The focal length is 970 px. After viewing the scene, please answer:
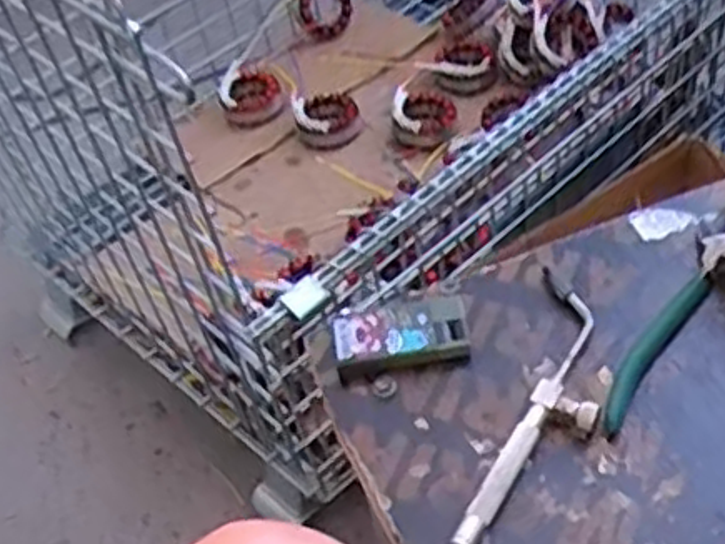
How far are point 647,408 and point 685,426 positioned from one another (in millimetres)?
20

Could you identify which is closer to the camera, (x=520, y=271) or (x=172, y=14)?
(x=520, y=271)

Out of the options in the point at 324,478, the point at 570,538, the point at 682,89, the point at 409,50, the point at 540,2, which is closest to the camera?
the point at 570,538

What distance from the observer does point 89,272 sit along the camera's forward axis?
4.046 ft

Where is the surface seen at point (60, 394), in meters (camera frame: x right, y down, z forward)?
(-0.375, 0.155, 1.254)

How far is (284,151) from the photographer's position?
1.308 metres

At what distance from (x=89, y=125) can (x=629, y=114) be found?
0.555m

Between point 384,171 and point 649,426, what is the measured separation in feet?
2.872

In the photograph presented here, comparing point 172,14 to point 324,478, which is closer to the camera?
point 324,478

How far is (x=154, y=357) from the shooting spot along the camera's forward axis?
1116mm

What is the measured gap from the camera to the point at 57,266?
1242mm

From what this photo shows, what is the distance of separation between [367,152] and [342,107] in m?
0.074

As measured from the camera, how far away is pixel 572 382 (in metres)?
0.458

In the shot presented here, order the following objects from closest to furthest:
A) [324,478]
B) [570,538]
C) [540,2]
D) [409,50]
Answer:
[570,538] < [324,478] < [540,2] < [409,50]

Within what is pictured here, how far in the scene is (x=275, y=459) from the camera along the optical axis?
0.989 metres

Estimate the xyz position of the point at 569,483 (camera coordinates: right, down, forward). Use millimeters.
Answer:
(93, 95, 425)

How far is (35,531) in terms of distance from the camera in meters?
1.133

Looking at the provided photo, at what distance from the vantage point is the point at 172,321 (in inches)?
41.61

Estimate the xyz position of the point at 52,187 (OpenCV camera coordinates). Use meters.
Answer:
(-0.348, -0.093, 1.156)

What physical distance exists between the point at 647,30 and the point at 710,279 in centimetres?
57.7

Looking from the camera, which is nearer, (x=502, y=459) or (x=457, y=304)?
(x=502, y=459)

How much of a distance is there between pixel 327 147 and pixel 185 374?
1.206 feet

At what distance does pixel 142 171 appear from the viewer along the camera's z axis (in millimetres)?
811
